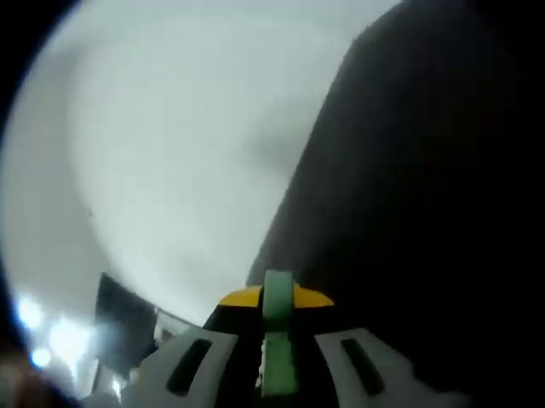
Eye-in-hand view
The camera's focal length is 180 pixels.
Is point (249, 259) out past 40 cm from the camera? (Y/N)
Y
How far does the camera sit from point (260, 100)? Roughly is fine. Tell me briefly.
Point (260, 100) appears at a camera distance of 52 cm.
what depth is point (161, 104) at
Roughly is fine. Use a full sentence.
From the viewpoint of this photo, point (161, 104) is 52 cm away.
What's the depth of point (283, 126) in this frame? Roughly is fine. Use a full sentence.
From where the picture was taken, point (283, 126) is about 57 cm away.
In this picture, how far from the camera is point (171, 101)? Roughly is fine. Use a full sentence.
The estimated depth of point (171, 101) from the camera is 52 cm.
what depth is point (163, 101) at
Roughly is fine. Use a full sentence.
From the look of it, point (163, 101) is 51 cm from the camera.
